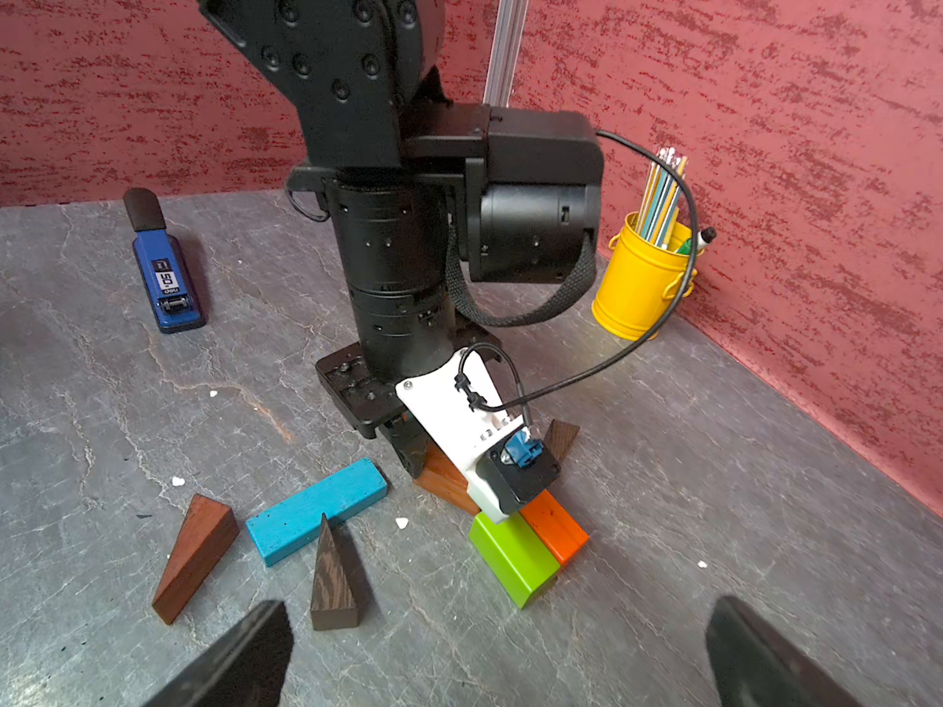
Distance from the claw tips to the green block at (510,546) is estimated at 20.9 centimeters.
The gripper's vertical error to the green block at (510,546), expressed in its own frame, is 13.8 centimeters down.
